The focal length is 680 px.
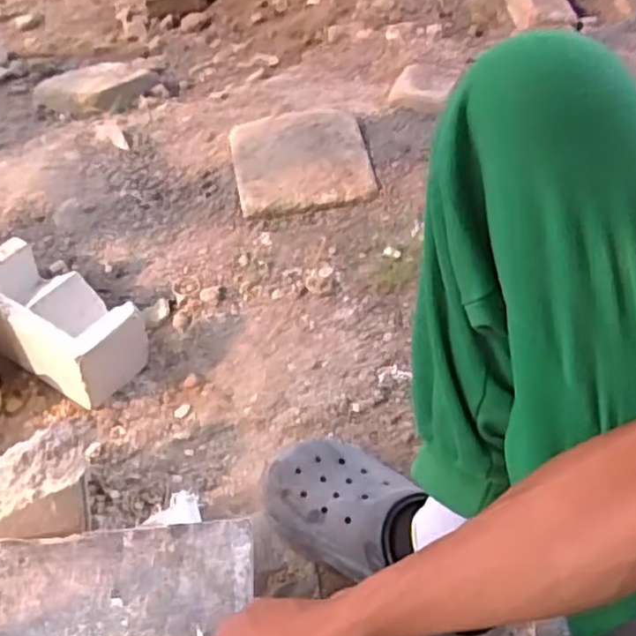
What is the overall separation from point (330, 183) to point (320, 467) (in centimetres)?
46.0

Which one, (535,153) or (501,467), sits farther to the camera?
(501,467)

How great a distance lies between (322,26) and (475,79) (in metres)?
1.27

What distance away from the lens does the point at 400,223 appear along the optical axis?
0.97 meters

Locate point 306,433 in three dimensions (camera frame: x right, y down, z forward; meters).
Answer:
(-0.012, 0.131, 0.771)

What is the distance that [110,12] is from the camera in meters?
1.85

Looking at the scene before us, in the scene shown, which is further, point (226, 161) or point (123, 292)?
point (226, 161)

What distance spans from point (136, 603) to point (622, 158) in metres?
0.51

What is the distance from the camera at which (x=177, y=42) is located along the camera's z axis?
1.73m

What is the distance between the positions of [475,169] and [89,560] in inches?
18.56

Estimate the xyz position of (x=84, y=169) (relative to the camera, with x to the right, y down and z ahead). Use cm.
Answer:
(-36.2, -23.0, 107.3)

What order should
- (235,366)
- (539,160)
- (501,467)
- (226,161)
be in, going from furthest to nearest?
(226,161), (235,366), (501,467), (539,160)

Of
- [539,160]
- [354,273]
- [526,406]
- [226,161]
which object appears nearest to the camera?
[539,160]

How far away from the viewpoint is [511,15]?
4.620ft

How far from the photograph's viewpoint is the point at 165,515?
0.70 m

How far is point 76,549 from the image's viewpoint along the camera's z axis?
615mm

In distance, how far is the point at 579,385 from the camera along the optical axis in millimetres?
409

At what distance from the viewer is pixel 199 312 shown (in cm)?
88.1

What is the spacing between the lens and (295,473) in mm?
669

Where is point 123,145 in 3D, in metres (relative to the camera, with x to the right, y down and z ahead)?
(-0.321, -0.285, 1.146)

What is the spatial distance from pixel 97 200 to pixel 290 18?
886 mm

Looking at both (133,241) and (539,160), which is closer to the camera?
(539,160)

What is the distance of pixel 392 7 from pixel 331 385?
0.98 m
